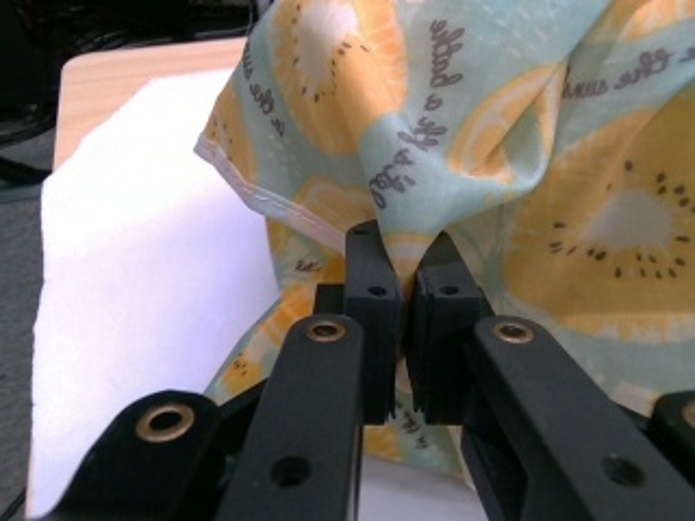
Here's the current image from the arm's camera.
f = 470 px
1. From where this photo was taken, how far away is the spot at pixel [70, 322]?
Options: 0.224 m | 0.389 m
0.224 m
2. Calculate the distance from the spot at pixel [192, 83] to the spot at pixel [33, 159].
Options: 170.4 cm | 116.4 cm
116.4 cm
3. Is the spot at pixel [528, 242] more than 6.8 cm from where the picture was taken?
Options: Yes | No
Yes
